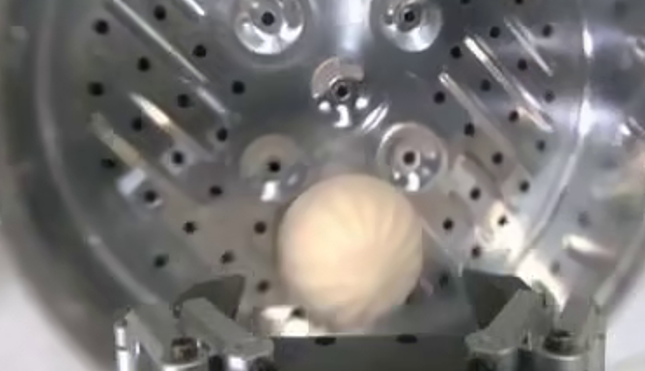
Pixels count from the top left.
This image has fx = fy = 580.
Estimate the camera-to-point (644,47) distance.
26.7 centimetres
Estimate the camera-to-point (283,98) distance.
28.7 centimetres
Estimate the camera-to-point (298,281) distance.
27.4 centimetres
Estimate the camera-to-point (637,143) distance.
27.5 centimetres
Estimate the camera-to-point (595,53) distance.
30.5 centimetres
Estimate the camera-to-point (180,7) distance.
26.9 centimetres
